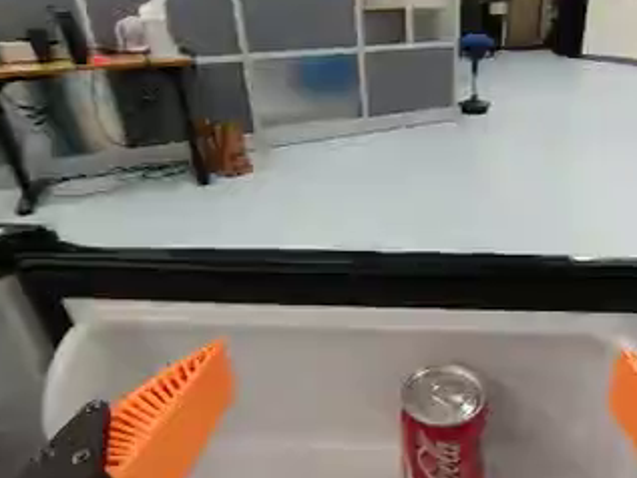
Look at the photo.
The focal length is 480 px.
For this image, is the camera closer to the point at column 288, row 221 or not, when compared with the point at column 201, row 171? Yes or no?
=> yes
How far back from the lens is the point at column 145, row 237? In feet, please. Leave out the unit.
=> 8
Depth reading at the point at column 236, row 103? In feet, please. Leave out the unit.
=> 12
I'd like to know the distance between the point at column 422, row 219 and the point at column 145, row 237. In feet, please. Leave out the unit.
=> 4
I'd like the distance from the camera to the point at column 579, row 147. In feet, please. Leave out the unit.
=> 10
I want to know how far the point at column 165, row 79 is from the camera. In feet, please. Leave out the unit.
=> 11
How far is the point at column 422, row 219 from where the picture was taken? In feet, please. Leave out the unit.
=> 8
